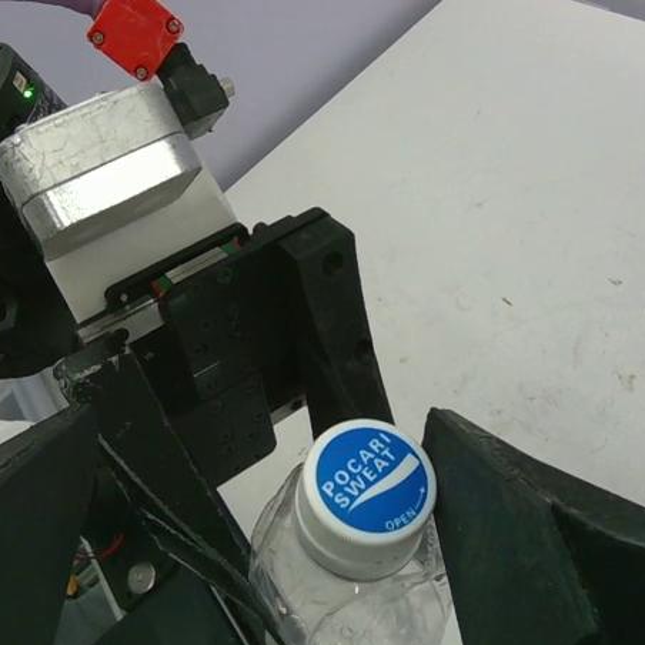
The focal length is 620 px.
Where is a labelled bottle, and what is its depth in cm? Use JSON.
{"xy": [347, 574], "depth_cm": 14.4}
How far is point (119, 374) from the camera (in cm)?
16.8
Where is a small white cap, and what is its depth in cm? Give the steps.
Position in the image: (368, 488)
Edge pixels: (333, 571), (392, 427)
Span in pixels = √((392 − 333)² + (571 − 427)²) = 156 px
Real span ≈ 3.6 cm
Depth = focal length × real span / span in pixels = 620 × 3.6 / 156 = 14.3 cm
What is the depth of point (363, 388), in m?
0.205
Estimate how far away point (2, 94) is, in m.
0.198
